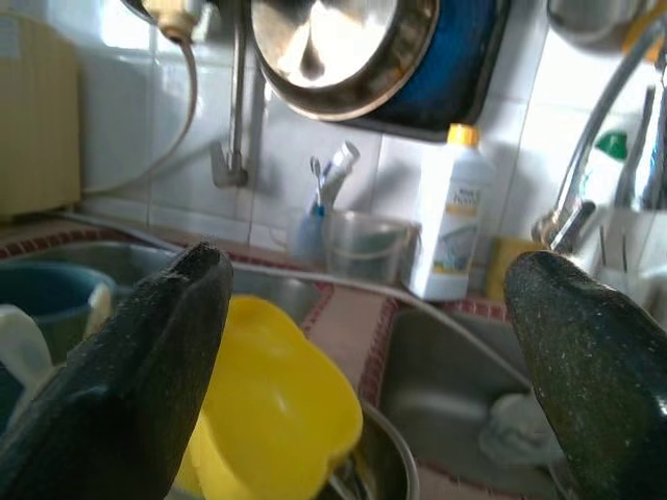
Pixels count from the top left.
[request] the surface at (379, 160) vs the surface at (565, 307), which is further away
[reply] the surface at (379, 160)
[request] How far into the scene is the surface at (391, 190), counting from the camera in cm?
[reply] around 62.0 cm
[request] Check: the surface at (336, 130) nearer than 40 cm to camera? Reply YES or NO.
[reply] NO
